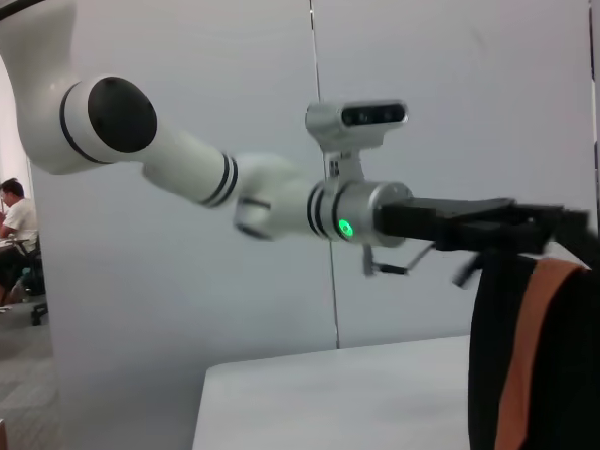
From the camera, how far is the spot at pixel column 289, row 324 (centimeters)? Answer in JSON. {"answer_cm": 86.5}
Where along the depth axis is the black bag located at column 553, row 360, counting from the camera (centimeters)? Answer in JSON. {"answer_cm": 31.7}
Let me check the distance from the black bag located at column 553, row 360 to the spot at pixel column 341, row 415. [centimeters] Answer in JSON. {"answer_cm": 34.3}
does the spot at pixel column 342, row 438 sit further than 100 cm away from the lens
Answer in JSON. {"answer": false}
